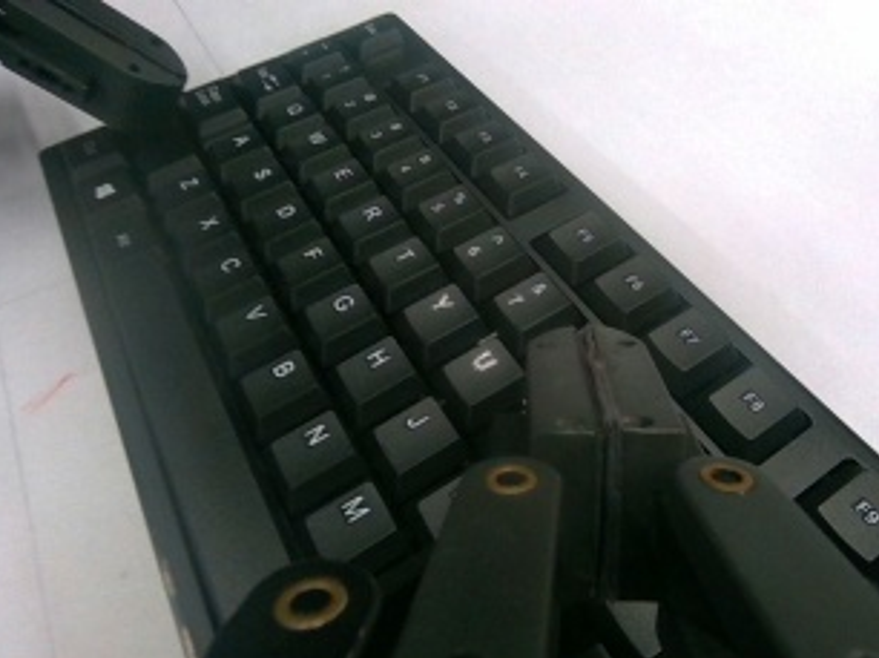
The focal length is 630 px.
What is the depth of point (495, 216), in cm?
16.4
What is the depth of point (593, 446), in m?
0.077
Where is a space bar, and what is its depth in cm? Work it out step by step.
Location: (231, 535)
Edge pixels: (155, 446), (229, 421)
Apparent size = √((229 - 155)² + (446 - 421)²) = 78 px
Actual size ≈ 1.6 cm
Distance from the camera = focal length × actual size / apparent size = 630 × 1.6 / 78 = 12.9 cm
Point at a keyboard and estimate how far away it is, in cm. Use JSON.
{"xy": [334, 248], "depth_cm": 16.5}
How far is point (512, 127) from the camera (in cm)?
18.3
